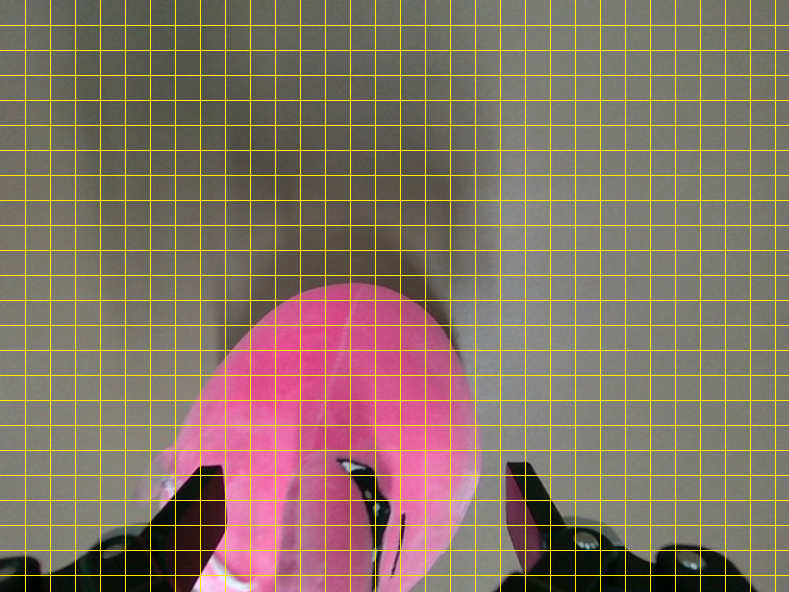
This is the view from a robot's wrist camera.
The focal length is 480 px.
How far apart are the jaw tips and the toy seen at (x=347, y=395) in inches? 1.5
